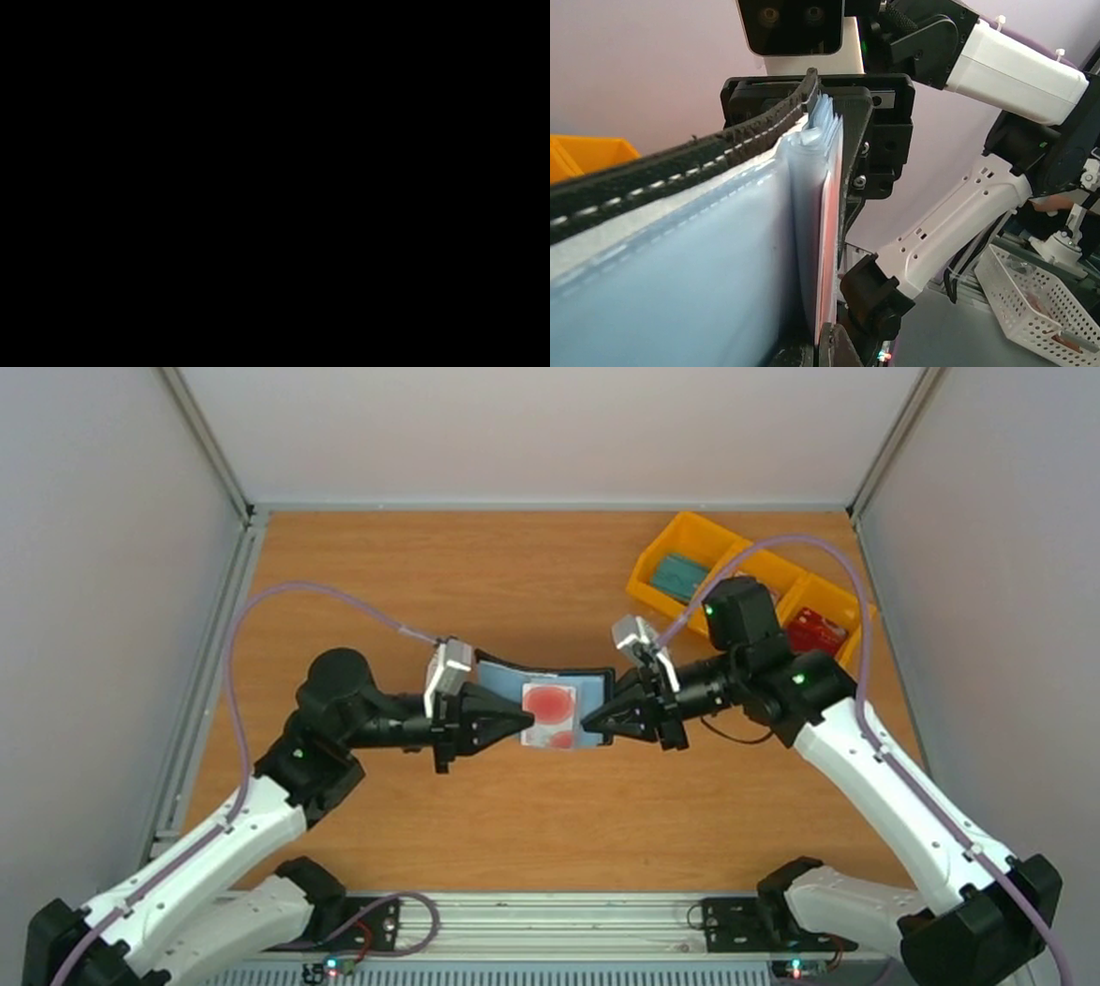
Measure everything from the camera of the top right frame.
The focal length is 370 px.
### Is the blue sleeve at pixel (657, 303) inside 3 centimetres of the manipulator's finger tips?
Nope.

